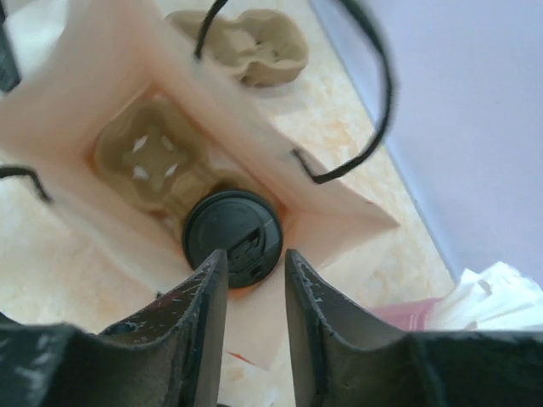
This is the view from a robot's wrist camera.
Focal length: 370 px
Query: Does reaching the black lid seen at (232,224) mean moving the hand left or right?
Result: left
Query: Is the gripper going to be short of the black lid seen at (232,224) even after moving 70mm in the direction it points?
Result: yes
